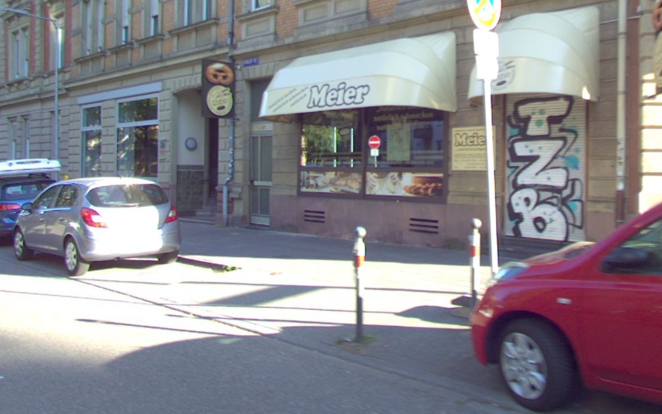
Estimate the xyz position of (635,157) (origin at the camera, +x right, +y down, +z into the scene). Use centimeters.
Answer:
(441, -69, 811)

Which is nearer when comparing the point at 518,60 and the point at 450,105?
the point at 518,60

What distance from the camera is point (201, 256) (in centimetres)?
1093

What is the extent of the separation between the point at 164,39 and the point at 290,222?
310 inches

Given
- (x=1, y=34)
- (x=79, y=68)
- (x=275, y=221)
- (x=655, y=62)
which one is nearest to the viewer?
(x=655, y=62)

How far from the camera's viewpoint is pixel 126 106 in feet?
68.0

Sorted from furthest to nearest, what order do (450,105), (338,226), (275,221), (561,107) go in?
(275,221) → (338,226) → (450,105) → (561,107)

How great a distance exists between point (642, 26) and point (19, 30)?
26855 mm

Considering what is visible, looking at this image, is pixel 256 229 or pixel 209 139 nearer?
pixel 256 229

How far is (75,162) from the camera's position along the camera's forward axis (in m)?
22.8

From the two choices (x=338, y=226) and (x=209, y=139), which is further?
(x=209, y=139)

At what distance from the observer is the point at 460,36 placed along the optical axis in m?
10.2

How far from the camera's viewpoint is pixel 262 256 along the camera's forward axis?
10.6 metres

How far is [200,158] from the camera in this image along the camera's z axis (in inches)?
732

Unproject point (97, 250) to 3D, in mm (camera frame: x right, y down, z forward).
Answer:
(-3483, 621, 9227)

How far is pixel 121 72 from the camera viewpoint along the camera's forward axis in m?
19.4

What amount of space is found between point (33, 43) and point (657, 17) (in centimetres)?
2531

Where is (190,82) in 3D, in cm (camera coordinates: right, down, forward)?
(-395, -344, 1673)

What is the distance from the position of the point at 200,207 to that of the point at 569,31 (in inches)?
518

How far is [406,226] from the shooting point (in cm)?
1118

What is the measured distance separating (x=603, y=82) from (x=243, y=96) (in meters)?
9.19

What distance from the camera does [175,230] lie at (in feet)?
32.7

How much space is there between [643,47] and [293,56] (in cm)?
781
